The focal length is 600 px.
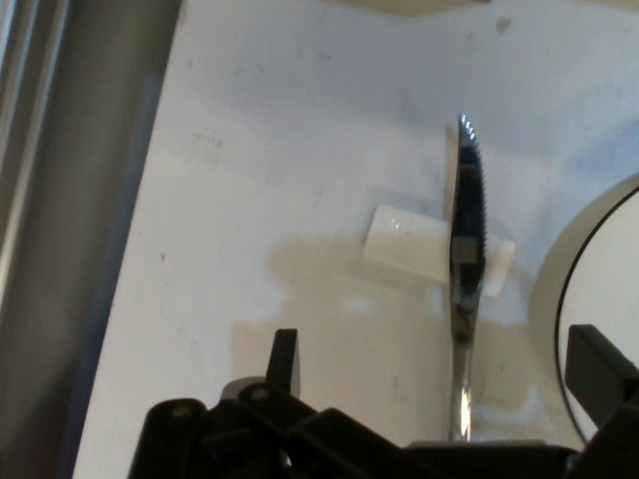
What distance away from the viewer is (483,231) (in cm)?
30.8

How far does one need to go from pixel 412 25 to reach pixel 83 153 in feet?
0.976

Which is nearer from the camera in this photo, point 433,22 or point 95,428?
point 433,22

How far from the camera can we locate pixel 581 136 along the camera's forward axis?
30.8 cm

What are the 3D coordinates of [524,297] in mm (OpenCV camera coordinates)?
(106, 31, 316)

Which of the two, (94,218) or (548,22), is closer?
(548,22)

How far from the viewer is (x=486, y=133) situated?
32.1cm

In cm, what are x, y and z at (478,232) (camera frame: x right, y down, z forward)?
(8.1, -0.4, 30.8)

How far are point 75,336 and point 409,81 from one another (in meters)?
0.500

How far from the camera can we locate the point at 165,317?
37.5 centimetres

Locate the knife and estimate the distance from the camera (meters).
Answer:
(466, 258), 0.309 meters

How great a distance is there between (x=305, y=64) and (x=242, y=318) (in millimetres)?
154

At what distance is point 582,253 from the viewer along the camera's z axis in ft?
0.954

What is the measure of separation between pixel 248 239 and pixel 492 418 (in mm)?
169

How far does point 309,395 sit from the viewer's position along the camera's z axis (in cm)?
35.0

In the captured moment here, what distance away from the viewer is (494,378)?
321mm

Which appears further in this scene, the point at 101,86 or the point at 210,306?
the point at 101,86

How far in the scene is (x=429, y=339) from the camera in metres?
0.330
